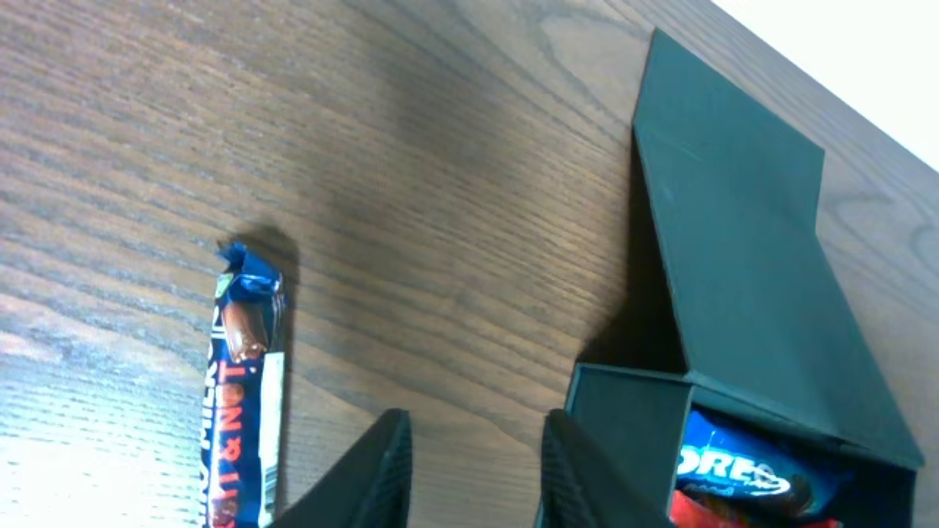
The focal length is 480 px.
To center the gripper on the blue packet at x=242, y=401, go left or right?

From what I can see, left.

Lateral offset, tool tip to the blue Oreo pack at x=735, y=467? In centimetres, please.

15 centimeters to the right, approximately.

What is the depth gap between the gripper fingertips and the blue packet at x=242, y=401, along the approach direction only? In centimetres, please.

7 centimeters forward.

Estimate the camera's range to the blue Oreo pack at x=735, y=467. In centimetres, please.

Maybe 26 centimeters.

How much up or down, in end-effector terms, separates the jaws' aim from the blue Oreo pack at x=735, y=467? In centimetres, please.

Offset is 15 centimeters down.

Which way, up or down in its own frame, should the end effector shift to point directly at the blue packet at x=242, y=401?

The gripper should go down.

